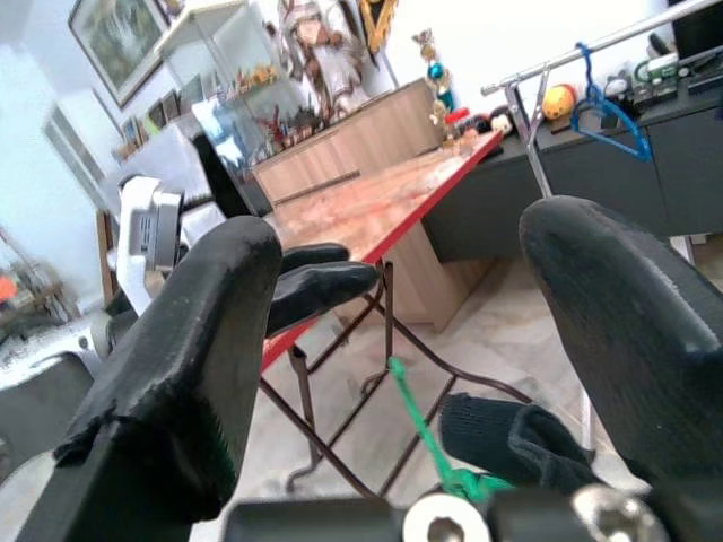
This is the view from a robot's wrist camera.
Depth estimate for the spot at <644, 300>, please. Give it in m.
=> 0.063 m
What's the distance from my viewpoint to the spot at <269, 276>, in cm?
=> 9.0 cm
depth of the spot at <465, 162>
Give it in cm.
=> 84.8 cm
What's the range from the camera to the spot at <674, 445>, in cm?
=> 6.4 cm
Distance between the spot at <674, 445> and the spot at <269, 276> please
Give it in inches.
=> 2.8 in
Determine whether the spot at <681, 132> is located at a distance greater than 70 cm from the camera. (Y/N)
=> Y
